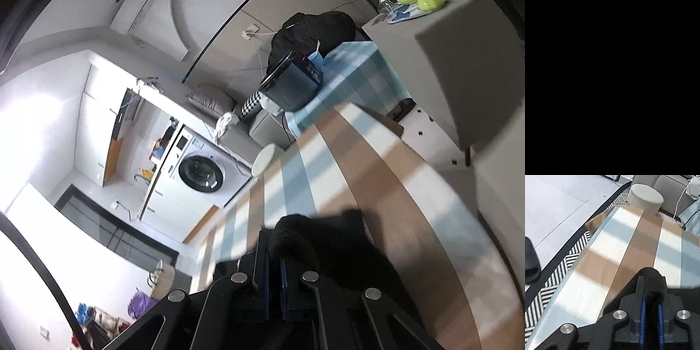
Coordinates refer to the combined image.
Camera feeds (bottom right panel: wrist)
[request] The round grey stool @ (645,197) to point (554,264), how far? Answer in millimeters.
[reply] About 937 mm.
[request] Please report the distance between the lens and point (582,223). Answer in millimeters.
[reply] About 1199 mm.
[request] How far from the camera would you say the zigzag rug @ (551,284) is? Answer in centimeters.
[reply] About 81.8 cm.
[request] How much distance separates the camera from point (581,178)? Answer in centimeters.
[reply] About 162.8 cm.
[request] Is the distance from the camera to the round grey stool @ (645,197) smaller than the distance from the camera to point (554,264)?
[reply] No.
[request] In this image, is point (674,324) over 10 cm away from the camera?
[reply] No.
